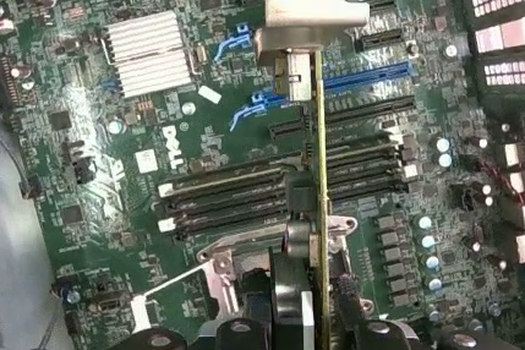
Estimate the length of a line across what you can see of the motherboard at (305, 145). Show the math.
Real span ~ 28.3 cm
Edge pixels: (37, 210), (477, 105)
Span in pixels = sqrt((477 - 37)**2 + (210 - 105)**2) = 452 px
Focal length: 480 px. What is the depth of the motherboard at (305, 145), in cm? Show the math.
Distance = focal length * real span / span in pixels = 480 * 28.3 / 452 = 30.1 cm
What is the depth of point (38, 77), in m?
0.291
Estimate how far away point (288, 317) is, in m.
0.125
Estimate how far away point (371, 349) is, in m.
0.096
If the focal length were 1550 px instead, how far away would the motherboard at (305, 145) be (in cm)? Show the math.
Distance = focal length * real span / span in pixels = 1550 * 28.3 / 452 = 97.0 cm
